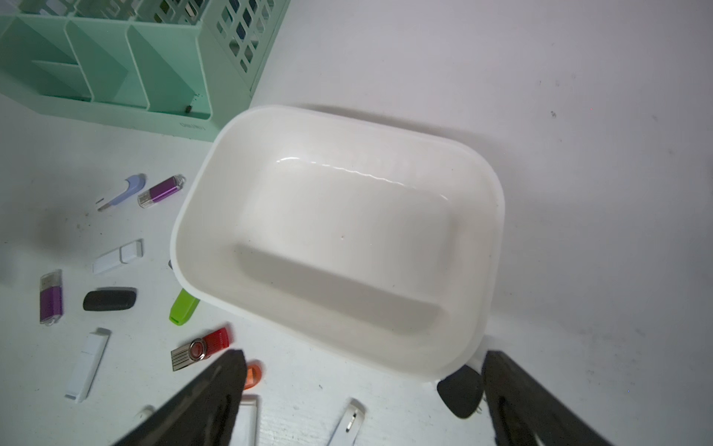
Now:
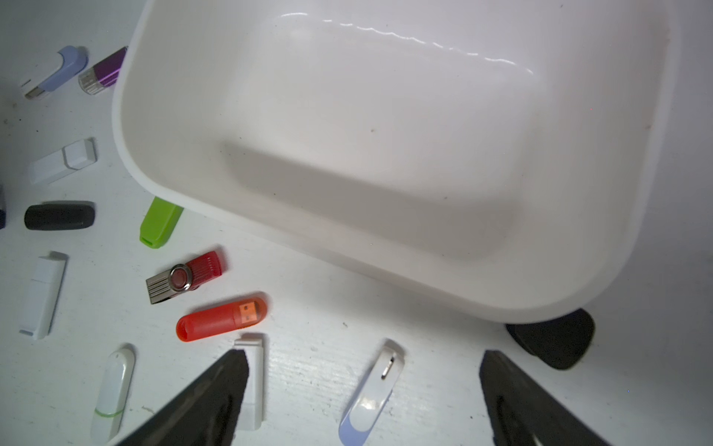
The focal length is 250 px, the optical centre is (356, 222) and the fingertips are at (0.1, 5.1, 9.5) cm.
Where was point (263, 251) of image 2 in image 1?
[261, 328]
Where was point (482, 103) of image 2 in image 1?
[416, 219]
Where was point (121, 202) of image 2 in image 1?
[157, 288]
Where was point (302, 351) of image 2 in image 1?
[287, 409]
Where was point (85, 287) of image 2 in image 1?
[121, 357]
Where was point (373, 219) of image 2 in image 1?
[343, 303]
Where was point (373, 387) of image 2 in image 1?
[339, 439]
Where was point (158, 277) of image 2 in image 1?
[181, 349]
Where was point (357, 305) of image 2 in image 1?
[330, 371]
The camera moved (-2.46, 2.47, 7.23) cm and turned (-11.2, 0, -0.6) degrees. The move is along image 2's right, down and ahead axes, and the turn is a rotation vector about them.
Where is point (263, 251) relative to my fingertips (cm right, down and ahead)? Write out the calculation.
In image 1: (261, 328)
Lens distortion: small, but non-square pixels can throw off triangulation
Depth by eye ≈ 17.6 cm
Right of the camera = (x − centre x) × depth / focal length = (263 − 356) × 17.6 / 250 = -6.5 cm
Down from the camera = (y − centre y) × depth / focal length = (251 − 222) × 17.6 / 250 = 2.0 cm
Offset = (right, down, depth) − fingertips = (-6.5, 2.0, 17.6) − (0.1, 5.1, 9.5) = (-6.6, -3.1, 8.1) cm
If I closed now, would that point be between the fingertips? no
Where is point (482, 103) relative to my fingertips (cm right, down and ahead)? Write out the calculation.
In image 1: (416, 219)
Lens distortion: small, but non-square pixels can throw off triangulation
Depth by eye ≈ 16.7 cm
Right of the camera ≈ 8.5 cm
Down from the camera ≈ -7.4 cm
Offset = (right, down, depth) − fingertips = (8.5, -7.4, 16.7) − (0.1, 5.1, 9.5) = (8.4, -12.5, 7.2) cm
If I closed now, would that point be between the fingertips? no
